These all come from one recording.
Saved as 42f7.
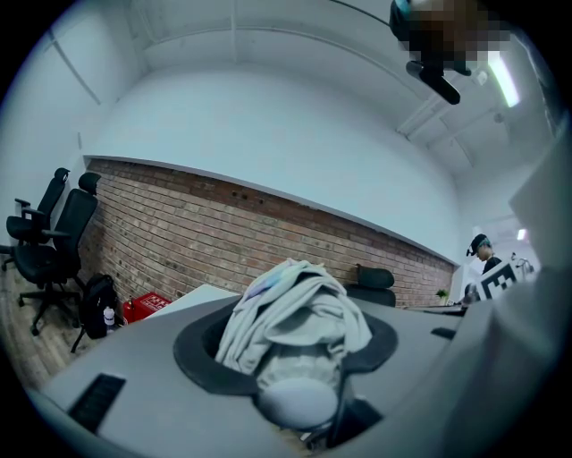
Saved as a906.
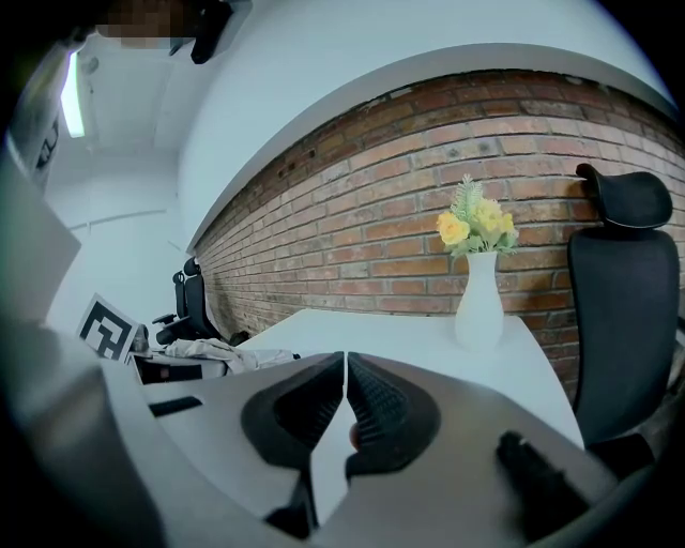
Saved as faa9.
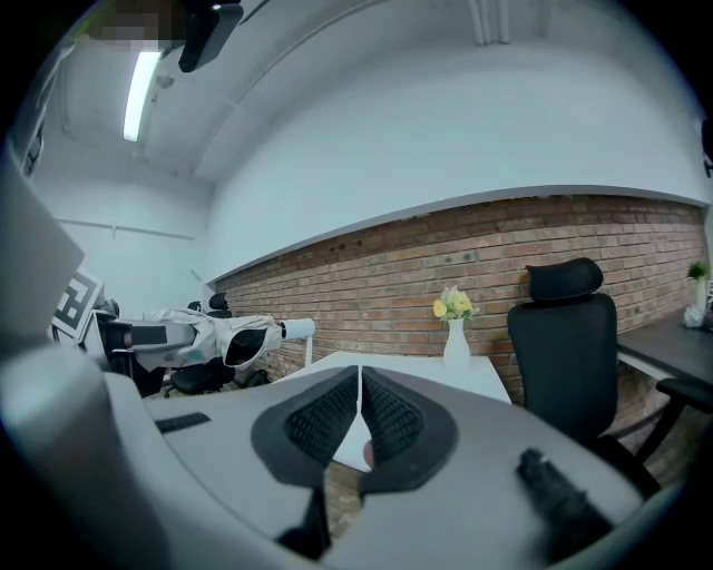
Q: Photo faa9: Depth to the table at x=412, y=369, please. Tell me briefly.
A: About 64.5 cm from the camera.
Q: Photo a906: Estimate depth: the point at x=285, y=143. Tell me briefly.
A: Looks like 49.6 cm.
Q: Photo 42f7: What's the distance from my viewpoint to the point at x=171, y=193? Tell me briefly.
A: Approximately 81.1 cm.
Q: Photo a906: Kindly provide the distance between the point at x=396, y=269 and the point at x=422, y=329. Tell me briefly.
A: Roughly 18.8 cm.
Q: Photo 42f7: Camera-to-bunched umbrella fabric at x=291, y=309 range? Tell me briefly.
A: It's roughly 7.1 cm from the lens.
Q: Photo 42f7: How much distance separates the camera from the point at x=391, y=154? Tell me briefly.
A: 105.0 cm or so.
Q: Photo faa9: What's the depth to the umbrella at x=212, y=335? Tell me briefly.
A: Looks like 15.7 cm.
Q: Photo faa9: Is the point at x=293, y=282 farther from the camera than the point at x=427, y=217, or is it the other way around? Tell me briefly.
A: The point at x=293, y=282, it's more distant.
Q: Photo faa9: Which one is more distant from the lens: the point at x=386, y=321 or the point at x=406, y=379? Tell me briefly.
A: The point at x=386, y=321 is the more distant one.
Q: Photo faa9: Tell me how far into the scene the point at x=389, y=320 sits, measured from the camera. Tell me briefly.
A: Approximately 84.3 cm.
